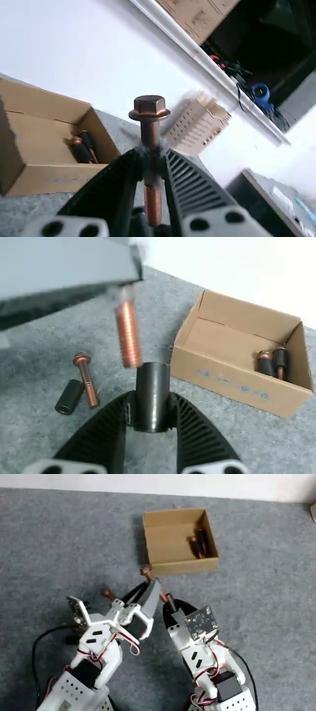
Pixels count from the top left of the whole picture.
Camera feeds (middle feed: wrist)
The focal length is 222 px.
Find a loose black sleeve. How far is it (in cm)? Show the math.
Pixel: (69, 396)
Edge pixels: (61, 414), (78, 380)
Size in the image = √((78 − 61)² + (414 − 380)²) = 38 px
True size ≈ 3.8 cm
Distance from the camera = focal length × true size ÷ size in the image = 222 × 3.8 ÷ 38 = 22.2 cm
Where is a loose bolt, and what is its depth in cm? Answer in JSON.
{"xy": [87, 380], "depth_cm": 25.1}
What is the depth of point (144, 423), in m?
0.111
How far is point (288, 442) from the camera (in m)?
0.238
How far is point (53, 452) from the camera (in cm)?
20.0
